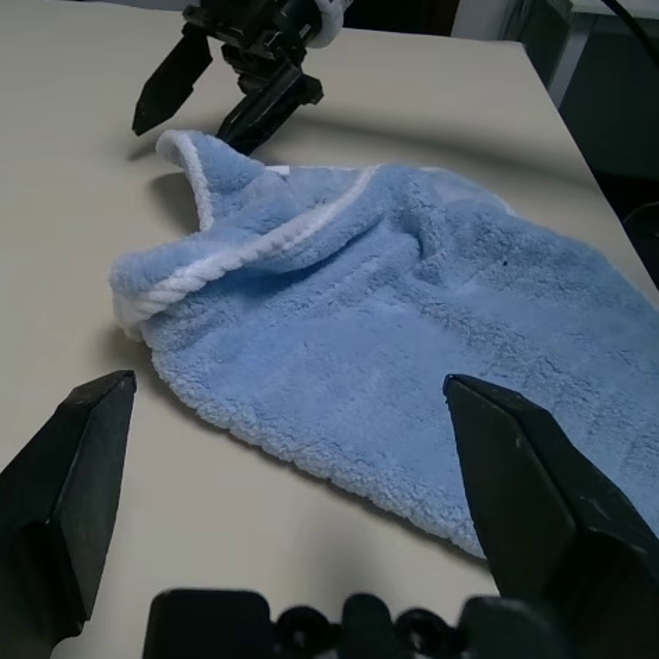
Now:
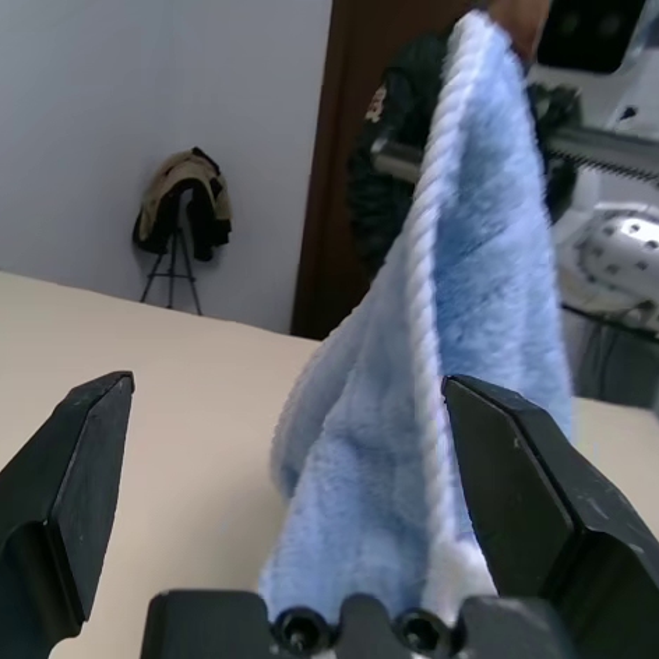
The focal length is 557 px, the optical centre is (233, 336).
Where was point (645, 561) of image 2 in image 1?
on the gripper
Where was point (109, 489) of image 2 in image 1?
on the gripper
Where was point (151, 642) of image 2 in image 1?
on the gripper
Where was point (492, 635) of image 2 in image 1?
on the gripper
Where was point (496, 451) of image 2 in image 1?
on the gripper
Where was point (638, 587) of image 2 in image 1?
on the gripper
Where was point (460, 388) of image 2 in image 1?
on the gripper
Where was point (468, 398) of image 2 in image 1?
on the gripper
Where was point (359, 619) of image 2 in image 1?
on the gripper
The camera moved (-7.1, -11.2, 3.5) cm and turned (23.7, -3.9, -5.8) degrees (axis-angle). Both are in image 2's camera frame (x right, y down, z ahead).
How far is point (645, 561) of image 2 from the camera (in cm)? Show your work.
Match in image 1: it moves with the camera, so can't triangulate
Estimated depth ≈ 6.7 cm
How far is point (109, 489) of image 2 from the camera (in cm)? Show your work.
Match in image 1: it moves with the camera, so can't triangulate
Estimated depth ≈ 10.6 cm
